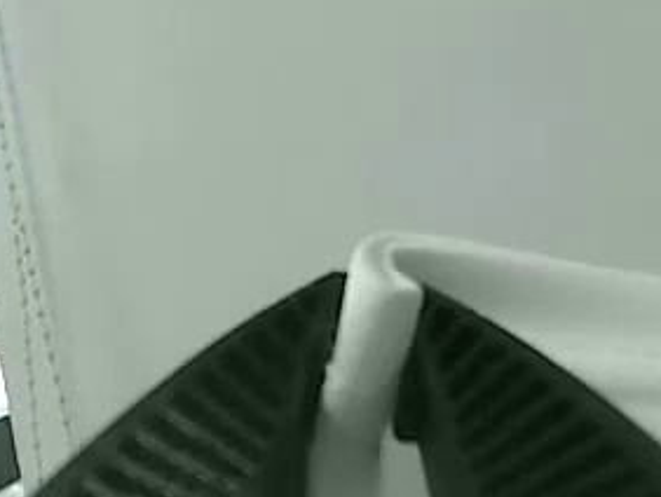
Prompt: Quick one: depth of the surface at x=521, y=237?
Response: 65.9 cm

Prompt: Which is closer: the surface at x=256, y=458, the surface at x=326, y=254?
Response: the surface at x=256, y=458

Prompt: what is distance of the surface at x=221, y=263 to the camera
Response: 73.1 cm

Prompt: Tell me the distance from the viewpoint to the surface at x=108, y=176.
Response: 75.4 cm

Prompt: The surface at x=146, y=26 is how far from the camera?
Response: 73.3 cm

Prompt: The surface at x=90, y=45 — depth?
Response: 74.9 cm

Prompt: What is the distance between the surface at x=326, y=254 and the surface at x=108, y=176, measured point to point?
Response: 16.8 cm

